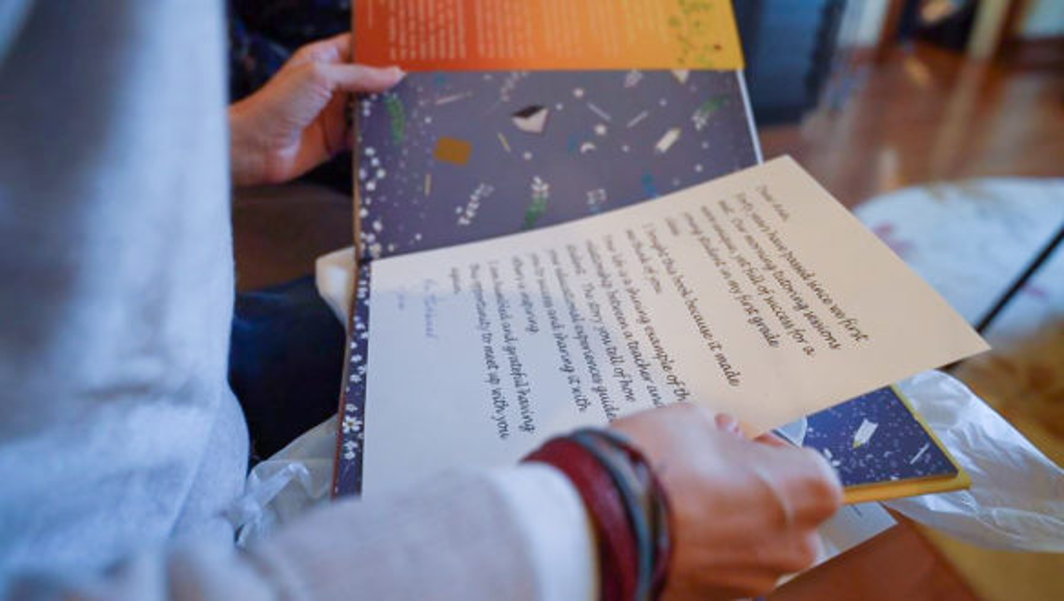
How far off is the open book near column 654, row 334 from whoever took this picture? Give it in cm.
36.7 cm

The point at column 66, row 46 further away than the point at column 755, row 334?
no

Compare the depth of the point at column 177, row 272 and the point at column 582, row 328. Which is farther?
the point at column 582, row 328

